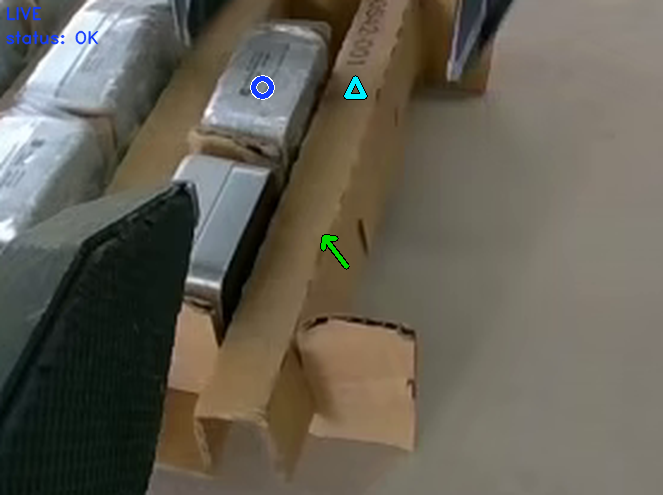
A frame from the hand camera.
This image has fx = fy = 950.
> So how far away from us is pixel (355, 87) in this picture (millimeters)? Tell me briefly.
Depth: 257 millimeters.
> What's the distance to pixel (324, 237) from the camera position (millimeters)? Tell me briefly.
Looks like 224 millimeters.
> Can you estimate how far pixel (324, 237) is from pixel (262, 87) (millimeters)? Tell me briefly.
47 millimeters
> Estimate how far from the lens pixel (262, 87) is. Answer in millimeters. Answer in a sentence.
It's about 245 millimeters away.
